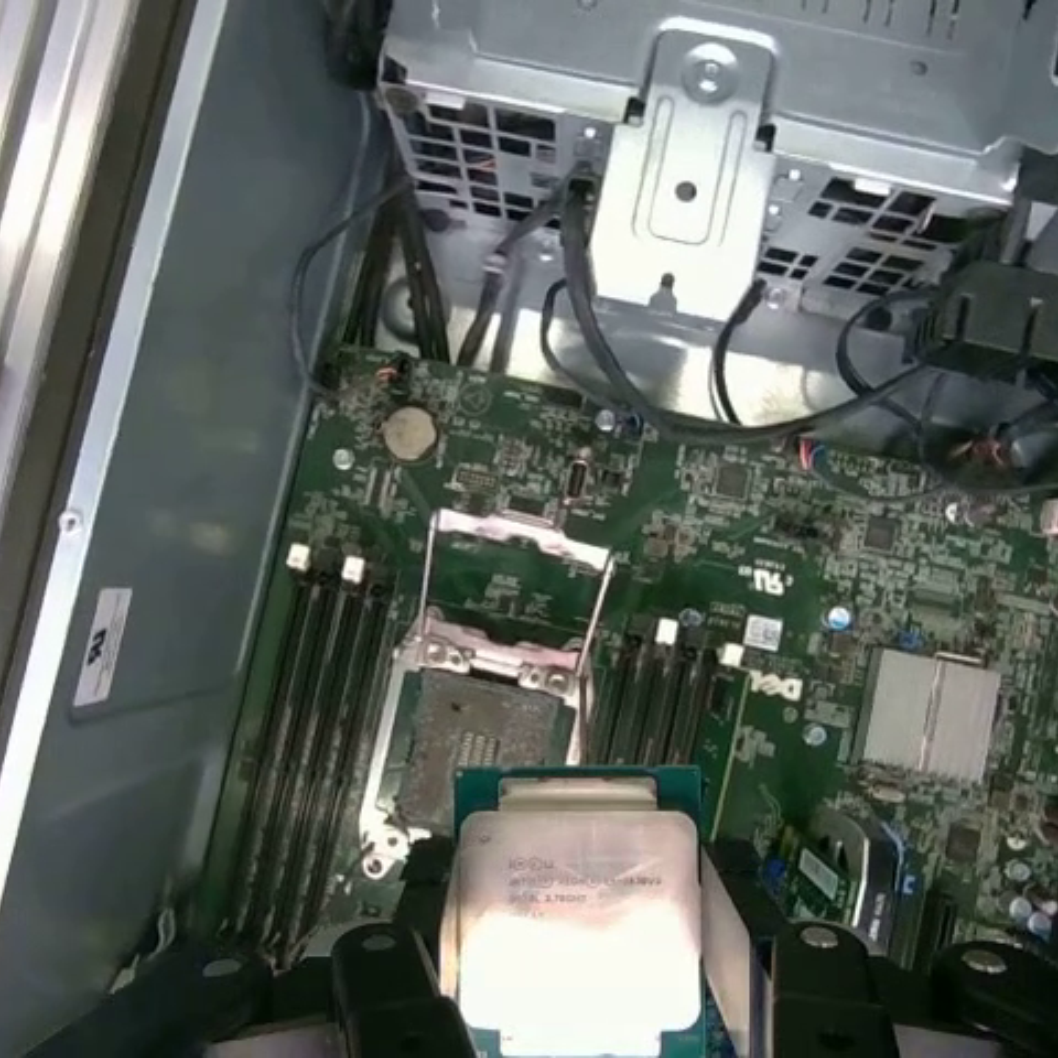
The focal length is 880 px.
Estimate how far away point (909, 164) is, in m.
0.256
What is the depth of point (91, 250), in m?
0.187
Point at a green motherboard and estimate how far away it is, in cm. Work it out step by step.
Position in the image: (858, 660)
Endpoints: (258, 642), (1052, 806)
Apparent span = sqrt((1052 - 258)**2 + (806 - 642)**2) = 811 px
Real span ~ 30.1 cm
Depth = focal length * real span / apparent span = 880 * 30.1 / 811 = 32.7 cm
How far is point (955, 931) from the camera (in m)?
0.316
